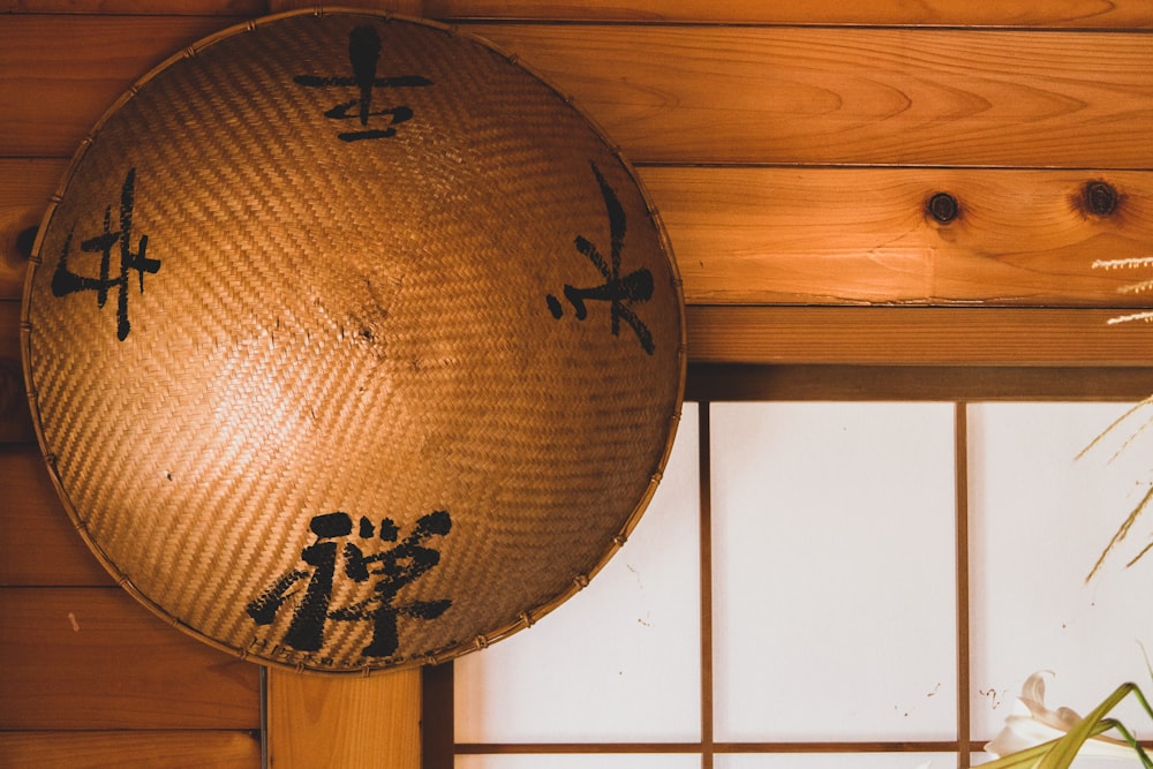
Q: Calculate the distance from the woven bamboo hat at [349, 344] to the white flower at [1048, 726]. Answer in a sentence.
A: The real-world distance between the woven bamboo hat at [349, 344] and the white flower at [1048, 726] is approximately 50 centimetres.
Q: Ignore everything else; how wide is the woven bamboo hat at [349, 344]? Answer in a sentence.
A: For the woven bamboo hat at [349, 344], the width is 47 centimetres.
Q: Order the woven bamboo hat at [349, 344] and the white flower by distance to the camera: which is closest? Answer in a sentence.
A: The woven bamboo hat at [349, 344] and the white flower differ in depth, and the closer of them is the white flower.
